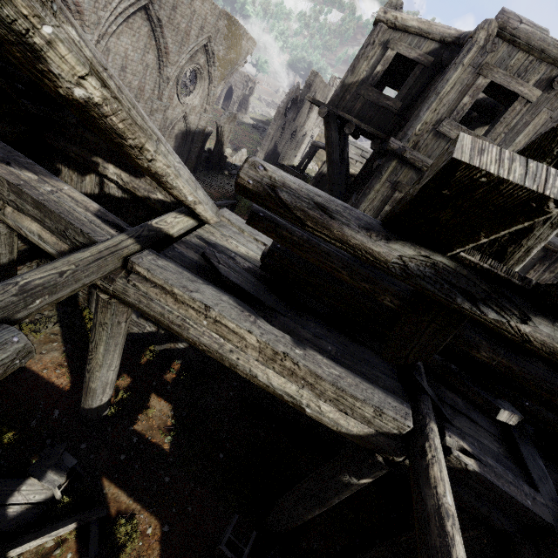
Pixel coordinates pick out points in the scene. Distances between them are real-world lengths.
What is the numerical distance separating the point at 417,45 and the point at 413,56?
282 mm

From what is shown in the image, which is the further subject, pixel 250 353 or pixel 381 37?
pixel 381 37

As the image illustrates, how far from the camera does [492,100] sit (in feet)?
30.6

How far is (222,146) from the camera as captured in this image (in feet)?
70.3

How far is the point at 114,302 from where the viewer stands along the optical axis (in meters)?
4.09

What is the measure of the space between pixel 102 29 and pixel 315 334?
13.4 m

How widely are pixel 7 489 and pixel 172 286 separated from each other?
5.32 m

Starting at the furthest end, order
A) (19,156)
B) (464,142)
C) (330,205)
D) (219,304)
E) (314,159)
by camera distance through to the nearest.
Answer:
(314,159) > (19,156) > (219,304) > (330,205) > (464,142)

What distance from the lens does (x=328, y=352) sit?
4.18 meters

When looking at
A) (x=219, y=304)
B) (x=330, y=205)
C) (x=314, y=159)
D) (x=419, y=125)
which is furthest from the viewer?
(x=314, y=159)

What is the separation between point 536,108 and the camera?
5996 millimetres

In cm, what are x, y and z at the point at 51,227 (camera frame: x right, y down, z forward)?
(-316, -71, 387)

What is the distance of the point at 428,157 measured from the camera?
267 inches

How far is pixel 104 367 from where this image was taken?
17.2 feet

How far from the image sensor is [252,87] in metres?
45.6

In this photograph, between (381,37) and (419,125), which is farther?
(381,37)

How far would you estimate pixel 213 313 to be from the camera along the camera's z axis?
368cm

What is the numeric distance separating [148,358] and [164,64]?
1344 cm

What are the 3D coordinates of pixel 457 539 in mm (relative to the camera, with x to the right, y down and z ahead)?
(1741, 2542, 2725)

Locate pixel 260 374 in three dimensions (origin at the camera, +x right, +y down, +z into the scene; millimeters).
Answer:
(-258, 1315, 3844)

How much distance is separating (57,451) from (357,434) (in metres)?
5.90

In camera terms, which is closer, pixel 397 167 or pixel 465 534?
pixel 465 534

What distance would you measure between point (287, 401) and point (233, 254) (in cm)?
262
